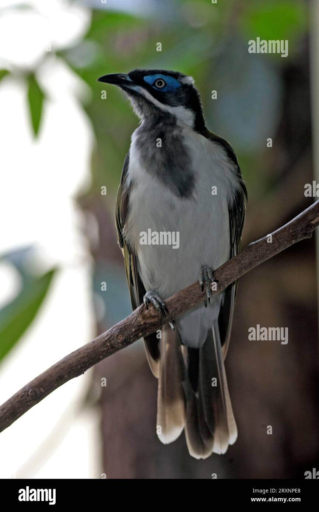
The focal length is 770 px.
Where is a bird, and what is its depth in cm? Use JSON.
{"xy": [208, 237], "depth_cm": 55.7}
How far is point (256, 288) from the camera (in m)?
0.658
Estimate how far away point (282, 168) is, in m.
0.654
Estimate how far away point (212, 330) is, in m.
0.618
